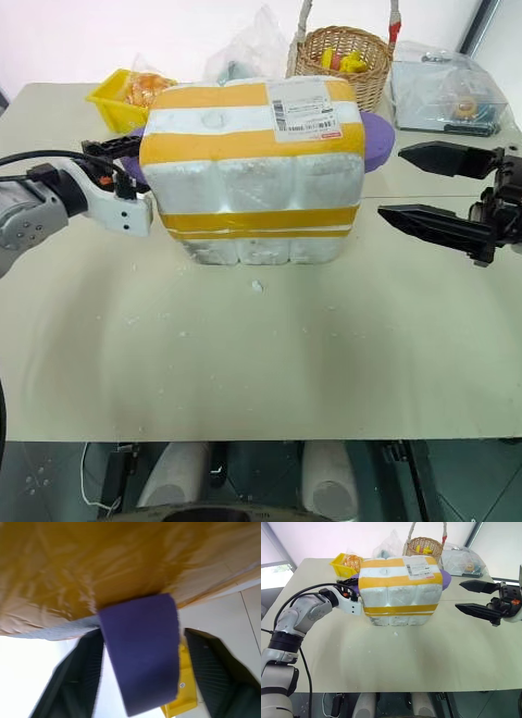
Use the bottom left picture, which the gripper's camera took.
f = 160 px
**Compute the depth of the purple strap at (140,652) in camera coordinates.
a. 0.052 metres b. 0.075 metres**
b. 0.075 metres

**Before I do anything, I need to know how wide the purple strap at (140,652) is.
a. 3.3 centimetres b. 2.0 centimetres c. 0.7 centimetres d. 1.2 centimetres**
a. 3.3 centimetres

